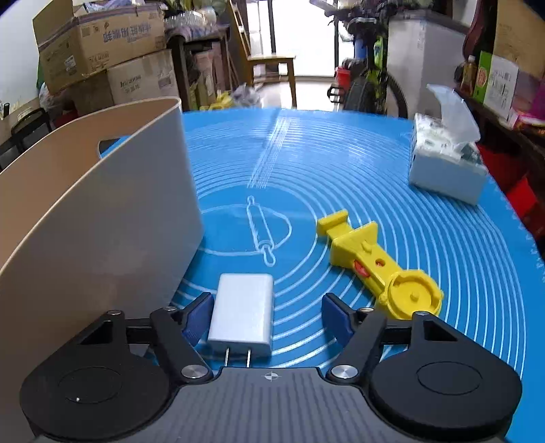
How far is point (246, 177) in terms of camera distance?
27.9cm

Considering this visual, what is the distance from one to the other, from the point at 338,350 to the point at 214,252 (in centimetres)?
12.1

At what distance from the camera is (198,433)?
37 mm

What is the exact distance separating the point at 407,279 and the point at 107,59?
0.956 m

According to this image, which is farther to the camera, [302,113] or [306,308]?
[302,113]

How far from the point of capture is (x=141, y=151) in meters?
0.104

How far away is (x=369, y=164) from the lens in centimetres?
28.6

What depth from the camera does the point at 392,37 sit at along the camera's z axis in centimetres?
113.6

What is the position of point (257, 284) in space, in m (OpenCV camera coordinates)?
(-0.009, 0.024, 0.133)

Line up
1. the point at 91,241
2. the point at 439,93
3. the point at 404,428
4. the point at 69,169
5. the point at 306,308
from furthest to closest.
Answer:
the point at 439,93, the point at 69,169, the point at 306,308, the point at 91,241, the point at 404,428

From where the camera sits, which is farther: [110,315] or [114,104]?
[114,104]

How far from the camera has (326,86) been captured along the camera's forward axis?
92.72 inches

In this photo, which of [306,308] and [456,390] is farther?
[306,308]

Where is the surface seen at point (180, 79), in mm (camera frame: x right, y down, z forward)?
(-431, -737, 949)

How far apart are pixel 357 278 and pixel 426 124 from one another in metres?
0.232

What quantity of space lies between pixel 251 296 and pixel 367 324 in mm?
64

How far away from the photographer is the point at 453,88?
2.798 ft

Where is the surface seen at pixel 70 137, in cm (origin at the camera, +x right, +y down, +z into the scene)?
(-21.3, -10.6, 18.5)

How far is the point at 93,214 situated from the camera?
8.3 cm

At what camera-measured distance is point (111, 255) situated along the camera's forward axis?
0.323 feet

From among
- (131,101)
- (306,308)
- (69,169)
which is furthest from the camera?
(131,101)

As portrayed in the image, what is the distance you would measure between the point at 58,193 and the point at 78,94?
793mm

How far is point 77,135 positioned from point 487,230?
17.20 inches
